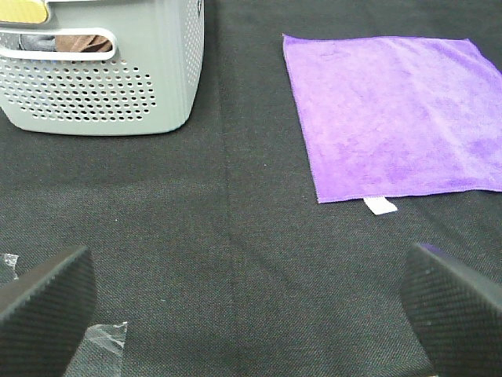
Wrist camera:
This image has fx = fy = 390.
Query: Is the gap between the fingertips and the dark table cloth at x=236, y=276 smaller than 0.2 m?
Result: No
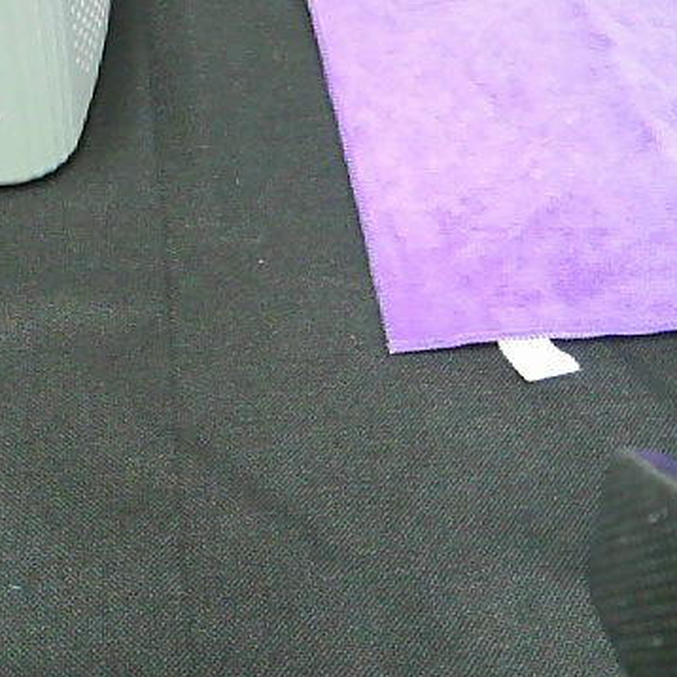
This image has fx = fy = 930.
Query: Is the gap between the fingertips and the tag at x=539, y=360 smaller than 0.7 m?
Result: Yes
